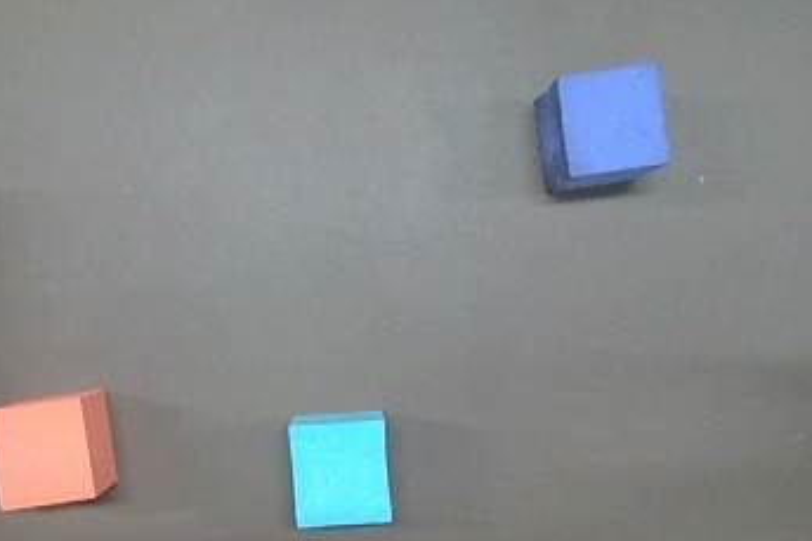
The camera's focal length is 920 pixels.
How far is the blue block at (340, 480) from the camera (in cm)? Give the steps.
Actual size ≈ 6.6 cm
Edges: (336, 415), (343, 526)
Apparent size = √((343 − 336)² + (526 − 415)²) = 111 px
Distance from the camera = focal length × actual size / apparent size = 920 × 6.6 / 111 = 54.7 cm
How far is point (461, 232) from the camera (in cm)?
59.1
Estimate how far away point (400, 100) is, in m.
0.587
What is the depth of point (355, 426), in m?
0.542
